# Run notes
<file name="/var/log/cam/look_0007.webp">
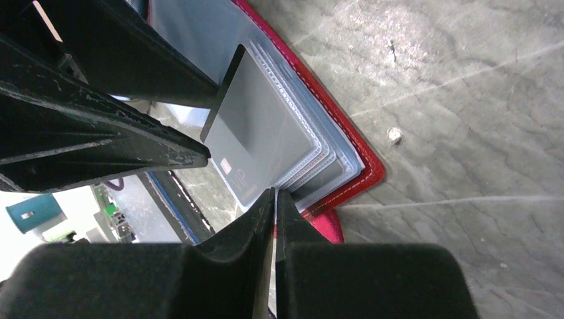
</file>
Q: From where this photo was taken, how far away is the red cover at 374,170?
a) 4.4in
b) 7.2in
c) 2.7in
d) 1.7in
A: a)
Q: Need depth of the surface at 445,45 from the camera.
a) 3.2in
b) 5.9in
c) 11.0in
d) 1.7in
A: a)
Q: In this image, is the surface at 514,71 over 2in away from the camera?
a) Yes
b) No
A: a)
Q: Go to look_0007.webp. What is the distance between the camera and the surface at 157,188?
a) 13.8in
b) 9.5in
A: a)
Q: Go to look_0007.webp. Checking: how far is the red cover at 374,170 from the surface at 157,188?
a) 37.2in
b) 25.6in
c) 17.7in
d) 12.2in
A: d)
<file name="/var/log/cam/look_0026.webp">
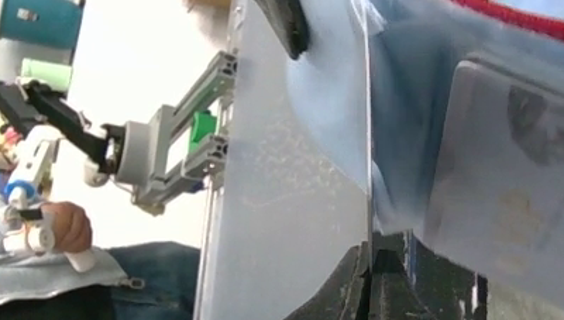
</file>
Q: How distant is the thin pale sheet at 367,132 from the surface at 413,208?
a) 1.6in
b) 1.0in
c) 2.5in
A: b)
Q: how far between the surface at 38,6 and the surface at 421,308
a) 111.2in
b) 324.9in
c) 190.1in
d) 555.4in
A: a)
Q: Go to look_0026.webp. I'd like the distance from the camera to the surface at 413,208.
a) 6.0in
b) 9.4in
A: a)
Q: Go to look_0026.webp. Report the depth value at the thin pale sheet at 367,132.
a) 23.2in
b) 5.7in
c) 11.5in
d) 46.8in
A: b)
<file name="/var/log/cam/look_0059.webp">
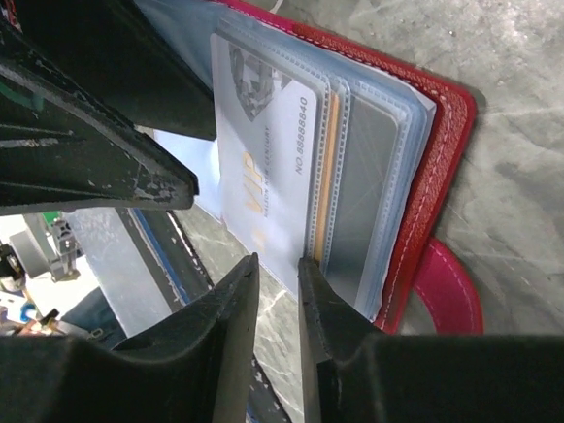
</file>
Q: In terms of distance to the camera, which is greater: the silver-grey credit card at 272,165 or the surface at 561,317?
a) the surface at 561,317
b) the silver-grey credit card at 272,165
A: b)
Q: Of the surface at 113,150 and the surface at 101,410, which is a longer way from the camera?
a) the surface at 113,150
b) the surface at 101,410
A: a)
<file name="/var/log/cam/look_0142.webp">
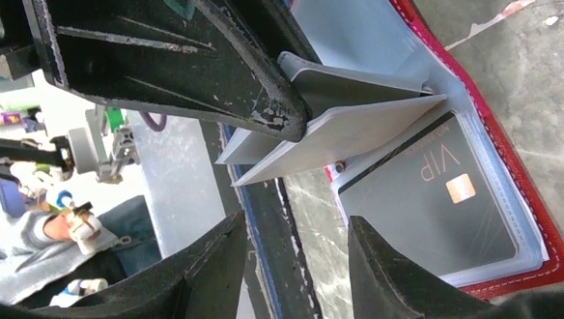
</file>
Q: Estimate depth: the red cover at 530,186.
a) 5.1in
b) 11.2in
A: a)
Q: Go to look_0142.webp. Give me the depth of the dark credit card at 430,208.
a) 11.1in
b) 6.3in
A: b)
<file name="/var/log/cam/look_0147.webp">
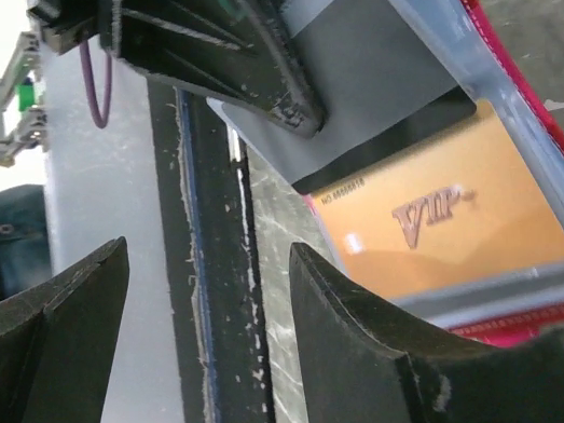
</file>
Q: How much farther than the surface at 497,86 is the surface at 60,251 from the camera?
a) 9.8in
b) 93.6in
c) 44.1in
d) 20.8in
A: d)
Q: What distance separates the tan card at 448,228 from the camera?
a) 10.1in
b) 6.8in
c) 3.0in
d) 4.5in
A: b)
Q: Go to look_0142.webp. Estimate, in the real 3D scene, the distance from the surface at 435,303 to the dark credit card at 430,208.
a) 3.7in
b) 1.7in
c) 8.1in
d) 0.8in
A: a)
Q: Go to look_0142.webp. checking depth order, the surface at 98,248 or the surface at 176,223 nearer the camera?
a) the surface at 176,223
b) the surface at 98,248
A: a)
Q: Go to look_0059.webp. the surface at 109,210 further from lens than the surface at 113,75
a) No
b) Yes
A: b)
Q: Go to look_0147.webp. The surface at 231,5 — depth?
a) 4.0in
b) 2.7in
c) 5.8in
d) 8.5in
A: c)
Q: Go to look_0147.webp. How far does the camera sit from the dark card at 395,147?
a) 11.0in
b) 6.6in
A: b)
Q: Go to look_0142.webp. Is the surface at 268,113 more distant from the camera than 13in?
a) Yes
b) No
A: b)
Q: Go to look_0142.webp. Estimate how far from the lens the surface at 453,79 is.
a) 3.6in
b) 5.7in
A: b)
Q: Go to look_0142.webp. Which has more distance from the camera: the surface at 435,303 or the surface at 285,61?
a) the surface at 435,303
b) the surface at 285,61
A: b)
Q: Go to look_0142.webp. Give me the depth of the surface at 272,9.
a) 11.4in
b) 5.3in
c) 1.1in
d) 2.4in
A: b)
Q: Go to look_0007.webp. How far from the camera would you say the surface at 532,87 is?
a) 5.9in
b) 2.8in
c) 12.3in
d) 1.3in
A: b)
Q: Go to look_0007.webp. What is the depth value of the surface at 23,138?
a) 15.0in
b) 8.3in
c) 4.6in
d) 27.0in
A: c)
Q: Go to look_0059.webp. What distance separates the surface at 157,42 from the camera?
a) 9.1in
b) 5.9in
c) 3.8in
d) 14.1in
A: b)
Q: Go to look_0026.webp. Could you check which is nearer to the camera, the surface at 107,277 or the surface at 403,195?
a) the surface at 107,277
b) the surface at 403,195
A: b)
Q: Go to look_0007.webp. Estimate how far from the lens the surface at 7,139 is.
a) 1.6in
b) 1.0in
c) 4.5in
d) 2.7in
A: c)
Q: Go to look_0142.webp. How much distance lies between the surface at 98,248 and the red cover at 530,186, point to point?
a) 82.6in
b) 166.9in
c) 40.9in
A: c)
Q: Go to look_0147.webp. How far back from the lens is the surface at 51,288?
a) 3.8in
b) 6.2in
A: a)
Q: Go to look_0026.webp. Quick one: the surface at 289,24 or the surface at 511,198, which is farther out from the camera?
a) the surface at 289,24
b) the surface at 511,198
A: a)
